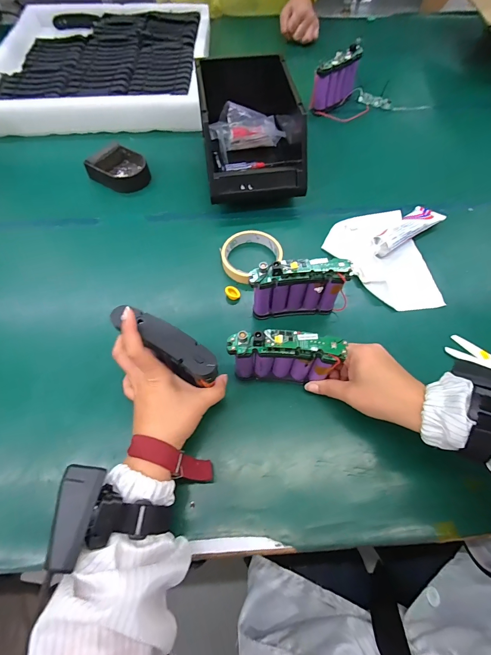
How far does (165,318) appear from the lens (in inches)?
17.47

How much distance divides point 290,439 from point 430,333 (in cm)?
23.5

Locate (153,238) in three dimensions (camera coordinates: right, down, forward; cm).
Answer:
(-14.3, -13.9, 49.1)

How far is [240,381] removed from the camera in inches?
15.56

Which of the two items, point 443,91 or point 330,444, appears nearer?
point 330,444

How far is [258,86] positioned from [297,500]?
0.65 metres

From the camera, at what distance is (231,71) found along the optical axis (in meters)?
0.56

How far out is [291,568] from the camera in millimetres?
455

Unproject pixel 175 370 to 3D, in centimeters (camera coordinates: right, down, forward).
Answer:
(-7.2, 4.5, 32.8)

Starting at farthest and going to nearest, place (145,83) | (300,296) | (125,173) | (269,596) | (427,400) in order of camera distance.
(145,83) > (125,173) > (269,596) > (300,296) > (427,400)

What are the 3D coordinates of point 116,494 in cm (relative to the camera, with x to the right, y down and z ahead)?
(-10.6, 13.9, 26.2)

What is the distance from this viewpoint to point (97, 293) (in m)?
0.46

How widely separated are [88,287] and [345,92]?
638 millimetres

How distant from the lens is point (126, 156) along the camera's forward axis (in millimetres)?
575

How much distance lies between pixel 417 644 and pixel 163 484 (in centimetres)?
31.7

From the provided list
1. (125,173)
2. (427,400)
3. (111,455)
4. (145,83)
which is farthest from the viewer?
(145,83)

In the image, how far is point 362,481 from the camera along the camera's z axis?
0.33 m

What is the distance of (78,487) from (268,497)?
18.5 cm

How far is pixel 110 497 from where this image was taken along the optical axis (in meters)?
0.26

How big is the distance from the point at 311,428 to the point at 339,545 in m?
0.11

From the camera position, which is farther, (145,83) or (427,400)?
(145,83)

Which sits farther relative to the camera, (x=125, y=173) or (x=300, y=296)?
(x=125, y=173)

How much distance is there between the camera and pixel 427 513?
0.32 meters
